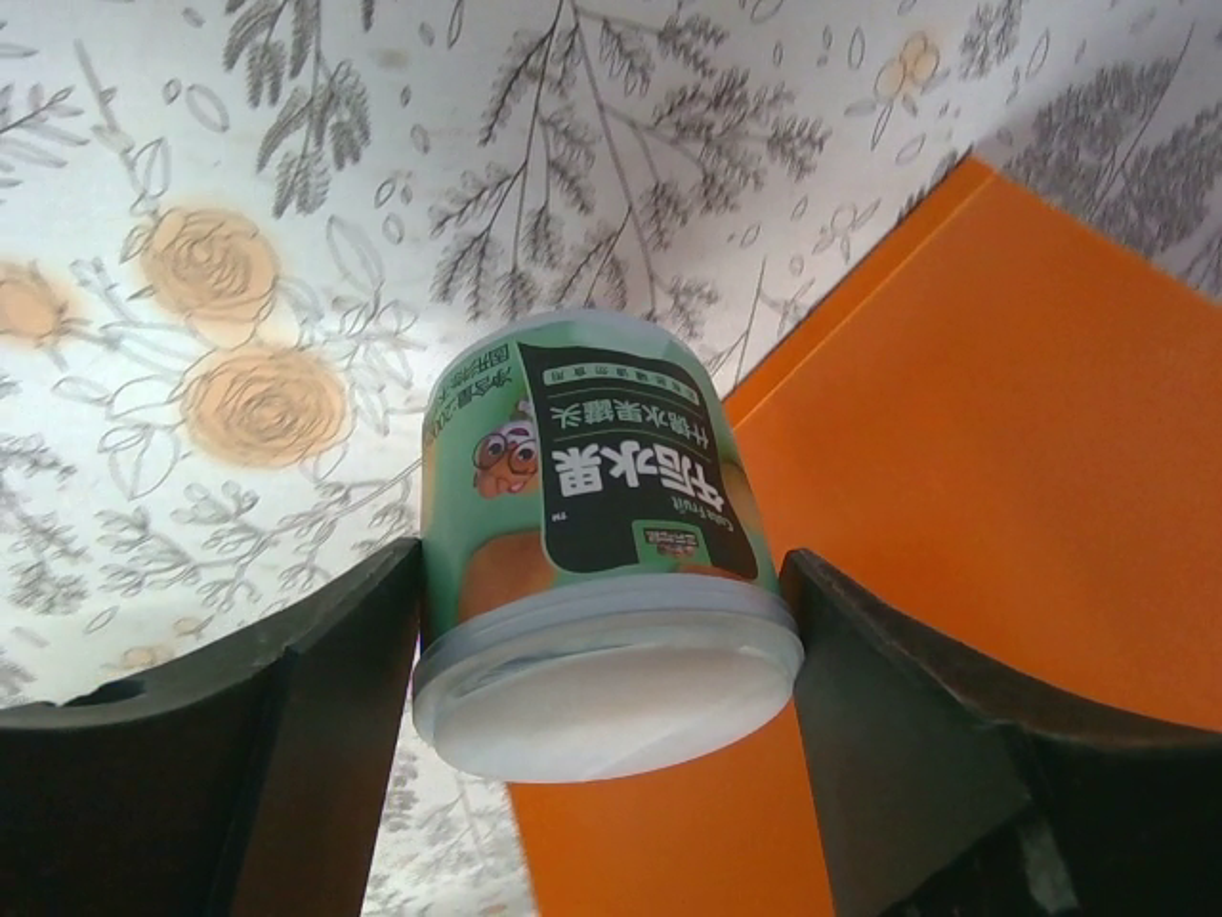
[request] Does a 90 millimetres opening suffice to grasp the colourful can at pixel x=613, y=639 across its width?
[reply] yes
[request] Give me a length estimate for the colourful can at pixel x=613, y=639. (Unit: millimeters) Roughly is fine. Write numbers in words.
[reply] ninety-four millimetres
